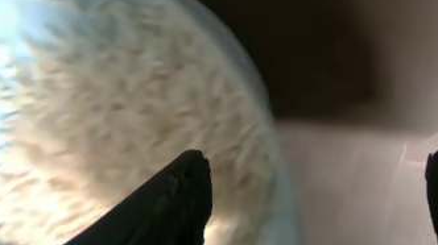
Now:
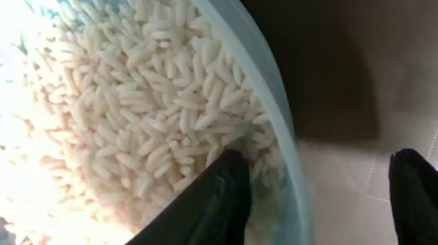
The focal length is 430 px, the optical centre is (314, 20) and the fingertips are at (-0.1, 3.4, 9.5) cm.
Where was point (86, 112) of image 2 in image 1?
[91, 135]
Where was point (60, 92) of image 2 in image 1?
[65, 118]
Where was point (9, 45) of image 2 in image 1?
[11, 78]
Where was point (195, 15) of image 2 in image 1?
[187, 42]
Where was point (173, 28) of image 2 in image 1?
[167, 55]
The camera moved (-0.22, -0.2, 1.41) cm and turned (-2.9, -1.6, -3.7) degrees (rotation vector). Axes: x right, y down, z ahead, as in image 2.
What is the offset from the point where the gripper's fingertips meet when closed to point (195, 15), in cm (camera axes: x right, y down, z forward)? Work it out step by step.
Match in image 1: (187, 42)
Lens distortion: small
Without the rotation = (187, 42) rotated by (2.9, 1.6, 3.7) degrees = (200, 12)
Shift in x = 200 - 195 = 5 px, too small to triangulate
Estimated depth: about 9.2 cm
Right of the camera = (x - centre x) * depth / focal length = (195 - 314) * 9.2 / 430 = -2.5 cm
Down from the camera = (y - centre y) * depth / focal length = (15 - 20) * 9.2 / 430 = -0.1 cm
Offset = (right, down, depth) - fingertips = (-2.5, -0.1, 9.2) - (-0.1, 3.4, 9.5) = (-2.4, -3.5, -0.3) cm
Is that point where the fingertips would close? no
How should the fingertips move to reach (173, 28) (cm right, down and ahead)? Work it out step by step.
Match in image 1: (167, 55)
Lens distortion: small, but the shift is too small to rely on once the turn is undone
Estimated depth: about 9.3 cm
Right of the camera = (x - centre x) * depth / focal length = (173 - 314) * 9.3 / 430 = -3.0 cm
Down from the camera = (y - centre y) * depth / focal length = (28 - 20) * 9.3 / 430 = 0.2 cm
Offset = (right, down, depth) - fingertips = (-3.0, 0.2, 9.3) - (-0.1, 3.4, 9.5) = (-2.9, -3.2, -0.2) cm
Is that point where the fingertips would close? no
